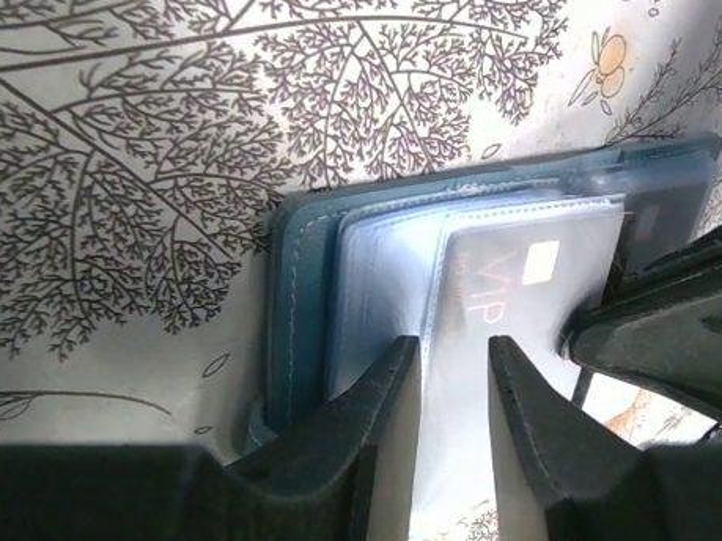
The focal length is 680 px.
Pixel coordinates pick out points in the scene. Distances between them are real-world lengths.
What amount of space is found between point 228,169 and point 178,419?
4.9 cm

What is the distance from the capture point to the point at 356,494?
71 mm

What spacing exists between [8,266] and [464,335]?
0.092 meters

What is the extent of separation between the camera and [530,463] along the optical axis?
76mm

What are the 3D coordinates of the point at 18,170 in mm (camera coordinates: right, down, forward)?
(-43, -13, 93)

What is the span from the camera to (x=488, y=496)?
0.226 metres

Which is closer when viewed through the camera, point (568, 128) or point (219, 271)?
point (219, 271)

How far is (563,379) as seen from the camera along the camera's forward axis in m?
0.190

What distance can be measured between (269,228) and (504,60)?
0.190ft

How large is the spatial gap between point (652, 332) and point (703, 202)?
0.196 ft

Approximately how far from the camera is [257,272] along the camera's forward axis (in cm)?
12.4

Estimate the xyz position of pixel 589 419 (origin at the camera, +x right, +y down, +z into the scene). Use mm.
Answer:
(32, 21, 92)

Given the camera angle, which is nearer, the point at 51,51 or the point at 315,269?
the point at 51,51

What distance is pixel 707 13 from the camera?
0.548 feet

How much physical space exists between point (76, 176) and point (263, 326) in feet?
0.148

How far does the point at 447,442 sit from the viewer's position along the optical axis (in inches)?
6.95

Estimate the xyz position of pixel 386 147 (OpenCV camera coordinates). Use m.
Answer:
(0.005, -0.023, 0.126)

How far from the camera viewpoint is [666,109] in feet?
0.584

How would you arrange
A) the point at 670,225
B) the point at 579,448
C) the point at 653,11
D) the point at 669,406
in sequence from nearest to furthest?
the point at 579,448 → the point at 653,11 → the point at 670,225 → the point at 669,406

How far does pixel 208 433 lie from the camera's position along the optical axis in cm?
13.6

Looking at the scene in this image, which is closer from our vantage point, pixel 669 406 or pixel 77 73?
pixel 77 73

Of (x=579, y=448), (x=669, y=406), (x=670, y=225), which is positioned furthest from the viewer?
(x=669, y=406)

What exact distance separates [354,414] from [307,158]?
0.045 metres
